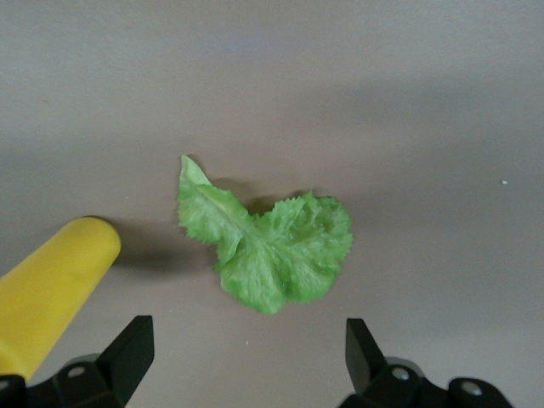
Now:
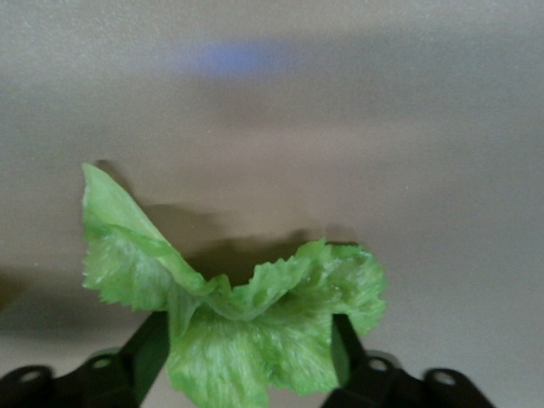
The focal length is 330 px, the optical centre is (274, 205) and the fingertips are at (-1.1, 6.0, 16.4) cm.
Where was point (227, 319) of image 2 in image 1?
[258, 246]
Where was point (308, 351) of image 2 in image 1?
[308, 267]
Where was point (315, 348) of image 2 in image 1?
[312, 267]
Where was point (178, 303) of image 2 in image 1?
[229, 236]
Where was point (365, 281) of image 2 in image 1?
[338, 219]
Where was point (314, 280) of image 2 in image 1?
[308, 220]
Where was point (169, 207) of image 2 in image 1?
[224, 180]
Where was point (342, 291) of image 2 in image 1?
[324, 226]
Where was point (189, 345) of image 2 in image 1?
[236, 263]
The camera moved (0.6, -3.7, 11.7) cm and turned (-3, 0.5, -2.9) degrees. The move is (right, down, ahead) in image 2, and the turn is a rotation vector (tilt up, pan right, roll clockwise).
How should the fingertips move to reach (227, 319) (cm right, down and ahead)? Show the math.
In image 1: (258, 246)
Lens distortion: small
Corrected for the turn = (258, 246) rotated by (3, -0.5, 2.9) degrees = (254, 228)
Disparity in y = 228 - 319 = -91 px
Pixels from centre = 228 - 205 = 23 px
Depth = (focal length * move down - pixels from centre * move ahead) / disparity = (330 * (-3.7) - 23 * 11.7) / (-91) = (-1221 - 269.1) / (-91) = -1490.1 / (-91) = 16.4 cm
Right of the camera = (x - centre x) * depth / focal length = (227 - 274) * 16.4 / 330 = -2.3 cm
Down from the camera = (y - centre y) * depth / focal length = (319 - 205) * 16.4 / 330 = 5.7 cm
Offset = (right, down, depth) - fingertips = (-2.3, 5.7, 16.4) - (-1.1, 6.0, 16.4) = (-1.2, -0.3, 0.0) cm
Would closing now pinch that exact spot? yes
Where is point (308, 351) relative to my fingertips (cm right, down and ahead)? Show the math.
In image 1: (308, 267)
Lens distortion: small
Corrected for the turn = (308, 267) rotated by (3, -0.5, 2.9) degrees = (302, 251)
Disparity in y = 251 - 351 = -100 px
Pixels from centre = 251 - 205 = 46 px
Depth = (focal length * move down - pixels from centre * move ahead) / disparity = (330 * (-3.7) - 46 * 11.7) / (-100) = (-1221 - 538.2) / (-100) = -1759.2 / (-100) = 17.6 cm
Right of the camera = (x - centre x) * depth / focal length = (308 - 274) * 17.6 / 330 = 1.8 cm
Down from the camera = (y - centre y) * depth / focal length = (351 - 205) * 17.6 / 330 = 7.8 cm
Offset = (right, down, depth) - fingertips = (1.8, 7.8, 17.6) - (-1.1, 6.0, 16.4) = (2.9, 1.8, 1.2) cm
Would closing now pinch that exact spot? no
